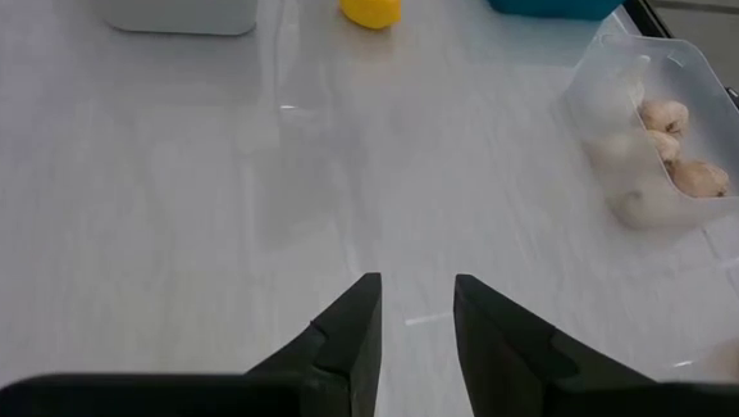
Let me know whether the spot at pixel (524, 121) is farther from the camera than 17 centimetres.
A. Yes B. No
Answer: A. Yes
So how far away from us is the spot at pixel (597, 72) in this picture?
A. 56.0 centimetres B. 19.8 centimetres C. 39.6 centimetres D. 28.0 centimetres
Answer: C. 39.6 centimetres
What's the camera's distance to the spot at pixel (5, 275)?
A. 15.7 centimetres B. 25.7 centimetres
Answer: B. 25.7 centimetres
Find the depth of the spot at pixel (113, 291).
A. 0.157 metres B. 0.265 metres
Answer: B. 0.265 metres
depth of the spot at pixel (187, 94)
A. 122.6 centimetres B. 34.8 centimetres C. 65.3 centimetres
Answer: B. 34.8 centimetres
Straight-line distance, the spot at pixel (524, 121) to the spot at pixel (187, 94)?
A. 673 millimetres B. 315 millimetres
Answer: B. 315 millimetres
